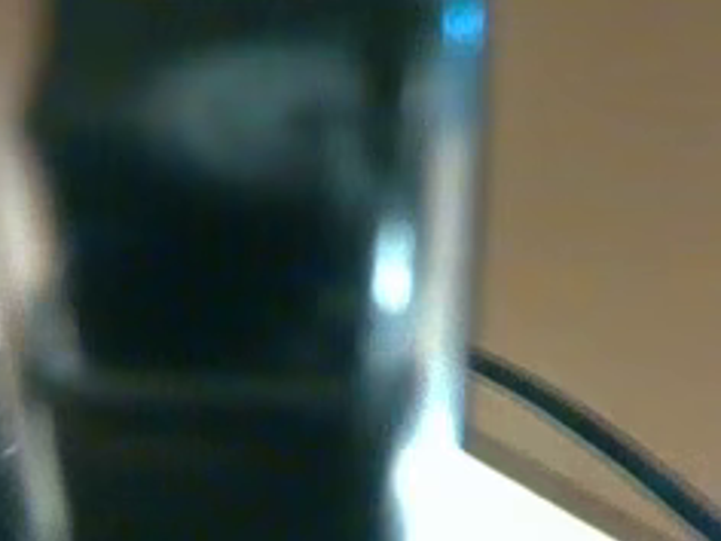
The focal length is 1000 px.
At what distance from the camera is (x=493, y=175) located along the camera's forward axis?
0.881 meters

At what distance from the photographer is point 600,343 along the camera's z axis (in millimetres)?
891

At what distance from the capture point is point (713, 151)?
0.828 metres

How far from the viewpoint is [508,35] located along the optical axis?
0.852 m

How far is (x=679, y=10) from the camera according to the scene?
2.667 feet

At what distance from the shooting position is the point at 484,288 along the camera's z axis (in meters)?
0.906

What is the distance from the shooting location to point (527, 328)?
905 mm

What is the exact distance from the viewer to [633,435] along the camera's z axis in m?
0.904
